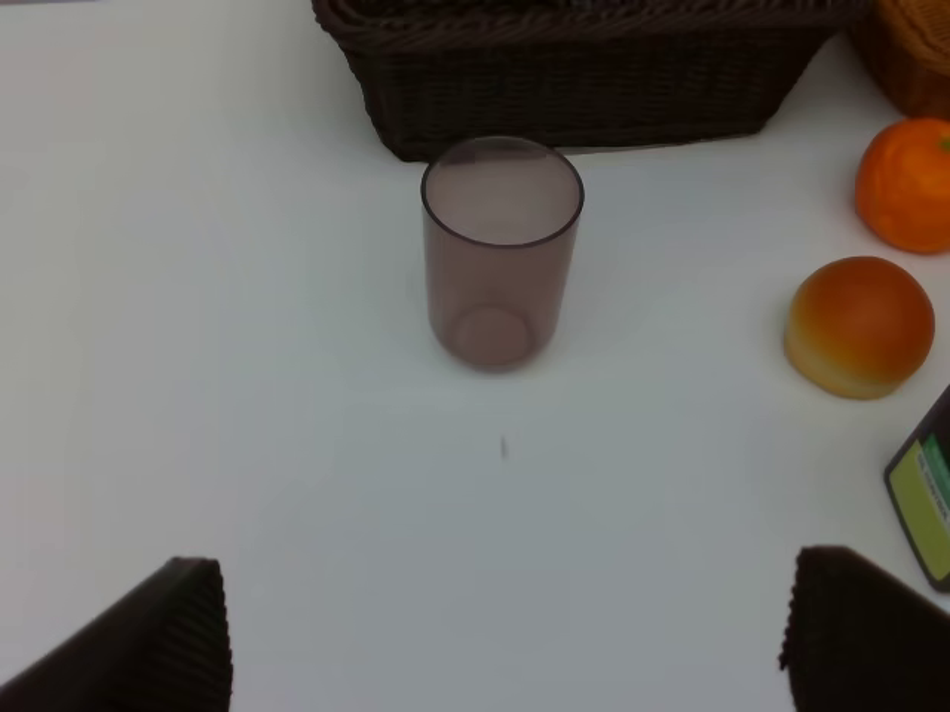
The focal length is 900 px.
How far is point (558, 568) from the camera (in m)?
0.374
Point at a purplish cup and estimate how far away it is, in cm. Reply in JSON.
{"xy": [500, 251], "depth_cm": 35.2}
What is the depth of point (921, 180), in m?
0.466
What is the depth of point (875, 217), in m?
0.493
